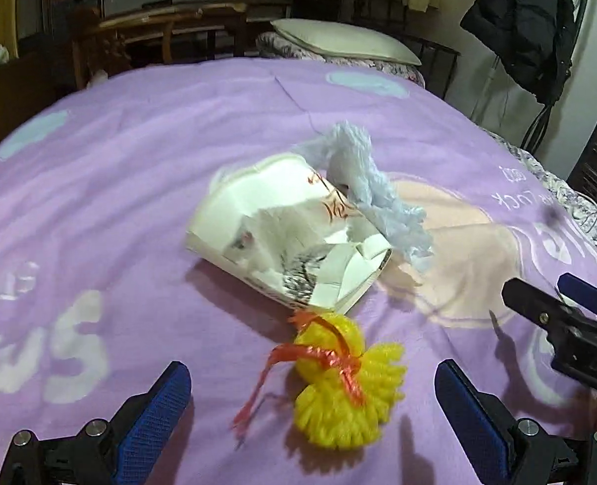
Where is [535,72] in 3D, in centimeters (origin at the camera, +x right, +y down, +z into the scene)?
(85.2, -67.4, 74.1)

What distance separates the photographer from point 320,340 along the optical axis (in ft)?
0.351

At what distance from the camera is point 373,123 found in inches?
13.69

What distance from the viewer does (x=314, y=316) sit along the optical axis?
0.116 metres

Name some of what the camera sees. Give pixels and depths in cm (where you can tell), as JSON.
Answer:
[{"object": "yellow yarn pom-pom", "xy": [345, 387], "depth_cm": 9.6}, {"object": "crumpled pale-blue tissue", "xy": [367, 179], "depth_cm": 16.4}, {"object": "crushed white paper box", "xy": [283, 234], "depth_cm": 14.4}, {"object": "dark coat", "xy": [526, 21]}, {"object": "purple bedspread", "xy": [115, 199], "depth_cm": 20.3}, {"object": "pillow", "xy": [343, 40], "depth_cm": 112.5}]

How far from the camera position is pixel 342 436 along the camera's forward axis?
90mm

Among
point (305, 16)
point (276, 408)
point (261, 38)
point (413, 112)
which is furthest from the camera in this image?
point (305, 16)

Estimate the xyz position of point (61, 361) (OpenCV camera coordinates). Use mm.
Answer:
(-126, 56, 114)

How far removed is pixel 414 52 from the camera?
1461mm

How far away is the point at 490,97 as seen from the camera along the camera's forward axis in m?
1.283

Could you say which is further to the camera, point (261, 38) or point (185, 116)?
point (261, 38)

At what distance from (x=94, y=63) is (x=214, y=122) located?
97.1cm

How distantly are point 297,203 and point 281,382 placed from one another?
0.089 metres

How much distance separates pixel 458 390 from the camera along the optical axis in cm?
8.2

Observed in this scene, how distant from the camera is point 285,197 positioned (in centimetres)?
15.8

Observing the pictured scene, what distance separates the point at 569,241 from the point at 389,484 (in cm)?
32.5

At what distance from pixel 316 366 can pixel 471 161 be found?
333 mm

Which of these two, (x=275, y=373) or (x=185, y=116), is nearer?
(x=275, y=373)
